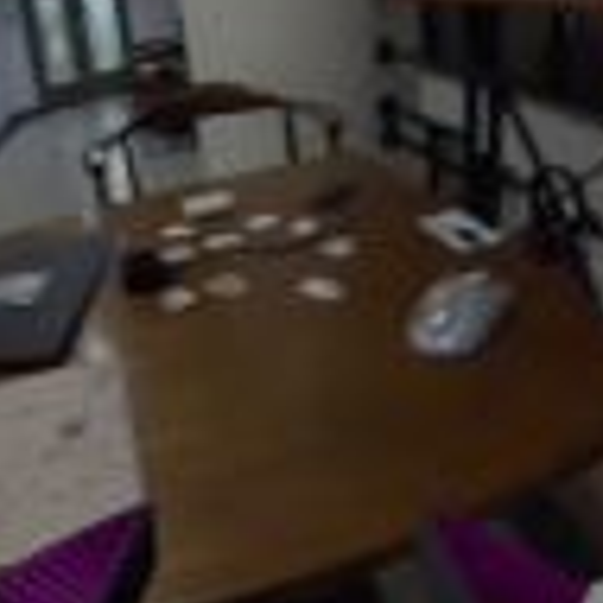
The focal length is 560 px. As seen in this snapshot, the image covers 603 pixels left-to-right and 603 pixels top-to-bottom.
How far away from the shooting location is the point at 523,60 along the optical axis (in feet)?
14.705

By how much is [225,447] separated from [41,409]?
0.575 ft

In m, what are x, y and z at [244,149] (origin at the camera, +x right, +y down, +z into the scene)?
(-0.207, -0.559, 1.979)

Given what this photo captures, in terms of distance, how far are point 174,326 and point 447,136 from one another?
4.062 ft

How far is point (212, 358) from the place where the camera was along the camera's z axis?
0.483m

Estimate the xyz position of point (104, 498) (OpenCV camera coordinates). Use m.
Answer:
(-0.135, 0.135, 0.349)

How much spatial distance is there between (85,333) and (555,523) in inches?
37.42

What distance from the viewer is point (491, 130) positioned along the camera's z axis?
1.275 m

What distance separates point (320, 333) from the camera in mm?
502

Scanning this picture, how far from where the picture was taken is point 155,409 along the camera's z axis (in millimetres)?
431

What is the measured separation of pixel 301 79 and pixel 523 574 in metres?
1.745

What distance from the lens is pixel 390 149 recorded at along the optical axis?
1.852 metres

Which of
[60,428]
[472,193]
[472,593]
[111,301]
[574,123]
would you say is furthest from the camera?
[574,123]

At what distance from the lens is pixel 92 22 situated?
6053mm

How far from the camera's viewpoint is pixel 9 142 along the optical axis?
559.2 cm

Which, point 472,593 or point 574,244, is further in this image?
point 574,244

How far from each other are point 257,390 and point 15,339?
10.48 inches

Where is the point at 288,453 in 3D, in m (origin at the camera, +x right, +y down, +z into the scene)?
(-0.009, 0.106, 0.379)

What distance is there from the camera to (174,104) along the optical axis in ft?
4.917

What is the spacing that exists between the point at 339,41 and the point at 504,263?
51.01 inches

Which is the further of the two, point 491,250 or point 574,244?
point 574,244

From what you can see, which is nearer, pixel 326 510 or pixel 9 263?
pixel 326 510

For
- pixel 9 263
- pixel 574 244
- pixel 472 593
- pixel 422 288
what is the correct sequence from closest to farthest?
pixel 472 593
pixel 422 288
pixel 9 263
pixel 574 244
